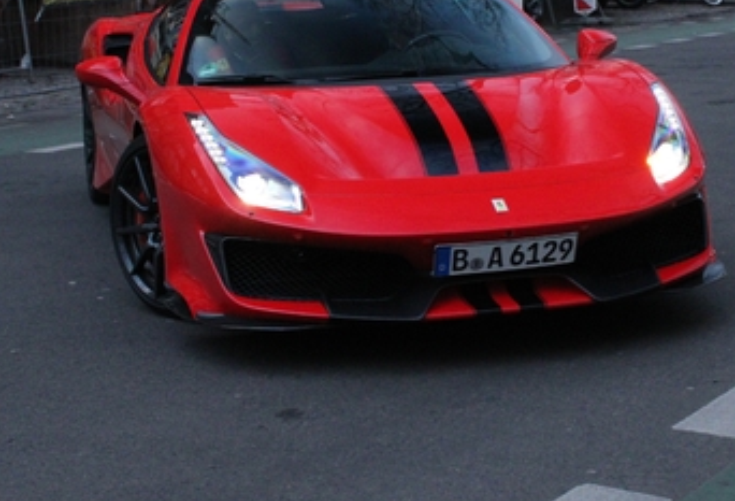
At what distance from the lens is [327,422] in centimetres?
499

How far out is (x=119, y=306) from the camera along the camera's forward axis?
6.63 m

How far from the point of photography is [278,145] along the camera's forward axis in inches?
226

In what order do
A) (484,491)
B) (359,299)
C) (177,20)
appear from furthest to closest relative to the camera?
(177,20)
(359,299)
(484,491)

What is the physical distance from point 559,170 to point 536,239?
0.36m

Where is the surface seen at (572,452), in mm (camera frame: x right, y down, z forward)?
(560, 551, 4594)

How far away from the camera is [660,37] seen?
2070 cm

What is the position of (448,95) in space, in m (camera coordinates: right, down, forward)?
(0.29, -0.56, 6.08)

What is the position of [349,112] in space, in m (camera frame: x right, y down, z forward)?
(-0.06, -0.49, 5.93)

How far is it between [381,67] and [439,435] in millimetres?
2132

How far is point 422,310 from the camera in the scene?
5410 millimetres

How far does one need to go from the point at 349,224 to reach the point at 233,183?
47 cm

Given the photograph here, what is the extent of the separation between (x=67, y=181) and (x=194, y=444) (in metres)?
5.40

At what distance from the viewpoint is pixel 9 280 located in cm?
719

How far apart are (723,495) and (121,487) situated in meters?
1.57

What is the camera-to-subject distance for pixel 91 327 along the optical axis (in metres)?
6.29

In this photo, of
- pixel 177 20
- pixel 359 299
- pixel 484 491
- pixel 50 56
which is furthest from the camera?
pixel 50 56

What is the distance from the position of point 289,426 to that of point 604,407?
3.08 feet

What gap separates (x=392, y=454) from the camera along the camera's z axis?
4656mm

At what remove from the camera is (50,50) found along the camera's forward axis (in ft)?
52.3

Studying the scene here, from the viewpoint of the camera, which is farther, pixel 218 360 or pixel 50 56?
pixel 50 56

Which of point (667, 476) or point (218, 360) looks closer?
point (667, 476)
